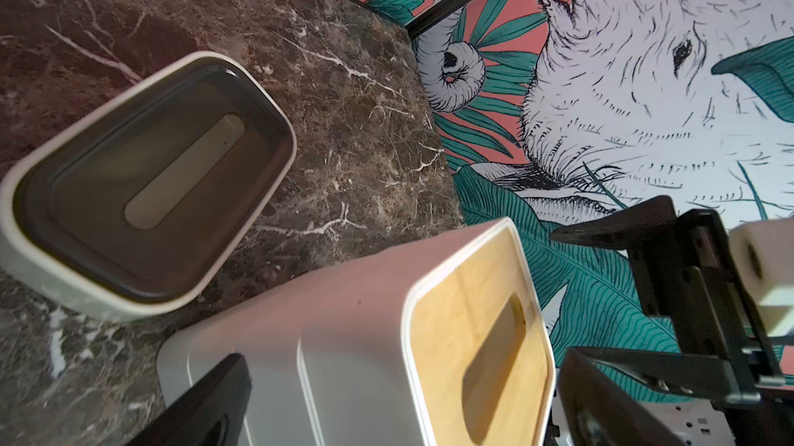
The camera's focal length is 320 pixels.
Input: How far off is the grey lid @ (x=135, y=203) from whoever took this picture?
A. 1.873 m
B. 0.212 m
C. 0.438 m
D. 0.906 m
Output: B
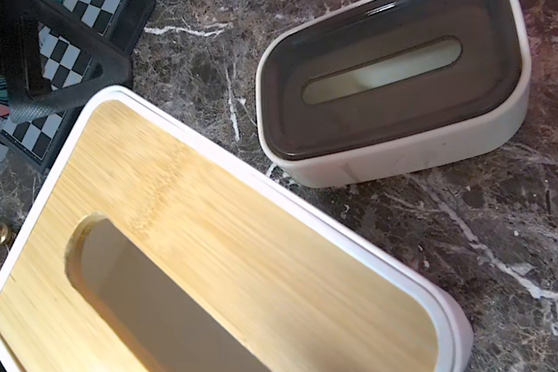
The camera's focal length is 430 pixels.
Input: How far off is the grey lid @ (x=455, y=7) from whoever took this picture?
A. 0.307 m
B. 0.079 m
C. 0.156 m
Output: A
